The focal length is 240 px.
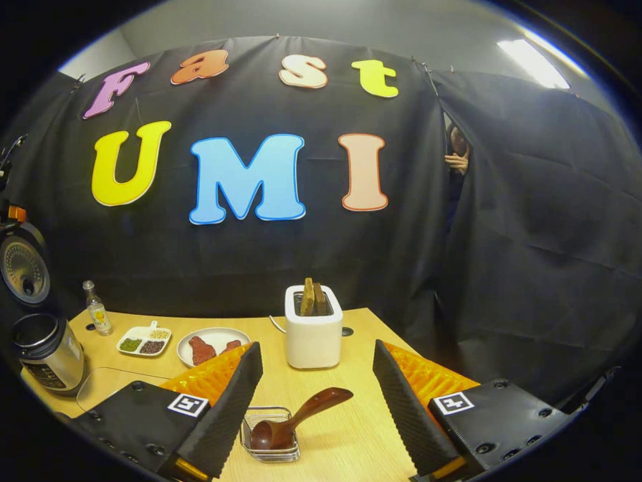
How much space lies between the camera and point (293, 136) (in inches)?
27.60

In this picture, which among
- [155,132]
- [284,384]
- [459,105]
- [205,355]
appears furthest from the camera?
[459,105]

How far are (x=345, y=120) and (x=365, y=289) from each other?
28.82 inches

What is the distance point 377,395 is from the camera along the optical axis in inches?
13.51

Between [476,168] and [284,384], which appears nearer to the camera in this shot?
[284,384]

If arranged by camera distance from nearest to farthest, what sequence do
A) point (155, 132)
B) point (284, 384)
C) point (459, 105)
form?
1. point (284, 384)
2. point (155, 132)
3. point (459, 105)

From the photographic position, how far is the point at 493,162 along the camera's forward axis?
1.901 feet

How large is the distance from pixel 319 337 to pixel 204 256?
505mm

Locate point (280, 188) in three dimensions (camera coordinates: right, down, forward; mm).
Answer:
(-131, -196, 719)

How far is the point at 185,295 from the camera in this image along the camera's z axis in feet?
2.25

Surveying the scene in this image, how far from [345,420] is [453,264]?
2.293 feet

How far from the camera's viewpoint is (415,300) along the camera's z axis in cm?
83.6

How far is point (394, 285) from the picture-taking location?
0.85 metres

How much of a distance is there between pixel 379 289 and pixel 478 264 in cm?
40.2

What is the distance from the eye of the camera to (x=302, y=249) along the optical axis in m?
0.77

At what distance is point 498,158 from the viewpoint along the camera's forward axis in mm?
558

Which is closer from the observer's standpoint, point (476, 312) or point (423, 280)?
point (476, 312)

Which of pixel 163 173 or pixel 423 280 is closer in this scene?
pixel 163 173

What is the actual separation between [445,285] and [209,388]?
89.6cm

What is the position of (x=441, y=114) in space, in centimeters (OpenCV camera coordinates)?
(50.5, -61.1, 72.4)

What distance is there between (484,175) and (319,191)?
59.5 cm

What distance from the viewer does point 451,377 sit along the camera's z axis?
7.8 cm

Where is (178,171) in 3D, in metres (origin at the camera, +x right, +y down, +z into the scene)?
(-0.474, -0.271, 0.621)
